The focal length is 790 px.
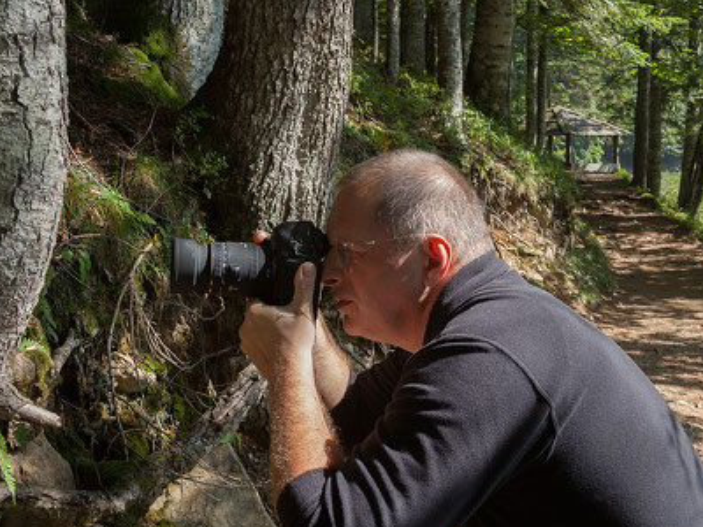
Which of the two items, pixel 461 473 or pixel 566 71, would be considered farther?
pixel 566 71

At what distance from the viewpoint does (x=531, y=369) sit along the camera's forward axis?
1632mm

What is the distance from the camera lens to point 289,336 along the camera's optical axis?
208 cm

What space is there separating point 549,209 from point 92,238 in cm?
955

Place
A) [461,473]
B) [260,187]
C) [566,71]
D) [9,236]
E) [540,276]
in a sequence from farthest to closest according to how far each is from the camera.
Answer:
[566,71] → [540,276] → [260,187] → [9,236] → [461,473]

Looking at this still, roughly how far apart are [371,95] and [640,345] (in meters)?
4.59

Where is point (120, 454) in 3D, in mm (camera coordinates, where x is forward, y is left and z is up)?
(3638, 1065, -879)

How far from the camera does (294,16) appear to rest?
4076mm

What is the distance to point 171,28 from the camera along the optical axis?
5.86 metres

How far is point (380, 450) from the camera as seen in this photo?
1651mm

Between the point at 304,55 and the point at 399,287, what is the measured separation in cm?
241

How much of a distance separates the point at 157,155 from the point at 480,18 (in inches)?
391

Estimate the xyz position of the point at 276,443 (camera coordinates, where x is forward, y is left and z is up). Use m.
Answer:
(1.90, 0.18, -0.43)

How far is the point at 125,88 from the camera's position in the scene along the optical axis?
16.4 feet

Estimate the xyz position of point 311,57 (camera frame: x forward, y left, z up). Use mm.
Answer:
(4122, 208, 1085)

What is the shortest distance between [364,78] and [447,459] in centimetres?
908

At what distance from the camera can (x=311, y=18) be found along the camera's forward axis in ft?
13.4

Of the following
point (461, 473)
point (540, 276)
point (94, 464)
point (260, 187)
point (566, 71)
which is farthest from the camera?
point (566, 71)

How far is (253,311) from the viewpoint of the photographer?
2167mm

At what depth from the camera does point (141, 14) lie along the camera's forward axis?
5836 mm

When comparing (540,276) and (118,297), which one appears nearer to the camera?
(118,297)

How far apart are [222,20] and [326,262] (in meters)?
4.52

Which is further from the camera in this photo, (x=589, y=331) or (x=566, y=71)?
(x=566, y=71)
